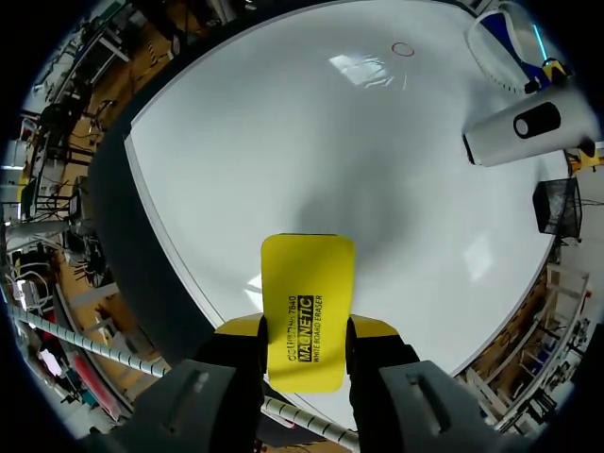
Tell me the depth offset from the yellow eraser at (309, 293) to pixel (337, 150). In inches, please. Number only.
Answer: 2.9
I want to know how far the yellow eraser at (309, 293) is from pixel (407, 116). In inches, please. Number only.
Answer: 7.6
Find the depth of pixel (195, 344). In inches, please. Number only.
Answer: 7.5
Measure how far pixel (198, 224) and pixel (405, 161) are from each other. In inches, please. Number only.
Answer: 8.3
pixel (337, 258) further from lens than pixel (400, 305)
Answer: No
the depth at pixel (407, 116), in inches? Number only.
Answer: 6.4
How far off is pixel (405, 161) from whoever took this picture, in inches? Number only.
Answer: 6.5
What is the distance between the camera and pixel (198, 224), in inches? Number only.
Answer: 7.0
